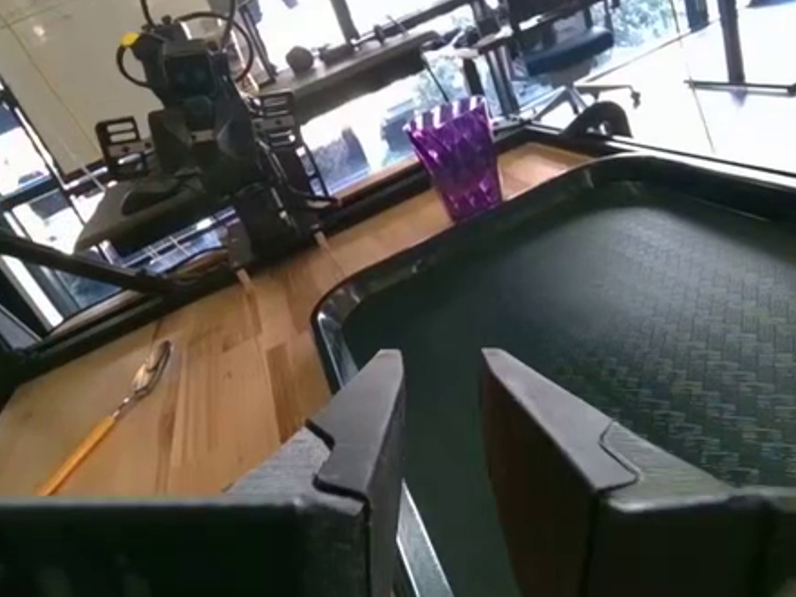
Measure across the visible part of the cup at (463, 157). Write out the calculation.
Real size ≈ 7.1 cm
Opposite edges: (427, 170), (494, 148)
Size in the image = sqrt((494 - 427)^2 + (170 - 148)^2) = 71 px
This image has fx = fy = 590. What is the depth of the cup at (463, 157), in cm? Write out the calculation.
Distance = focal length * real size / size in the image = 590 * 7.1 / 71 = 59.0 cm
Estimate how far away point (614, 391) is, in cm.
33.7
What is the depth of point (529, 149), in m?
0.761
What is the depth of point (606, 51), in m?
3.178
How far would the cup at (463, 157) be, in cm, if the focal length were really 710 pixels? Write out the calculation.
Distance = focal length * real size / size in the image = 710 * 7.1 / 71 = 71.0 cm
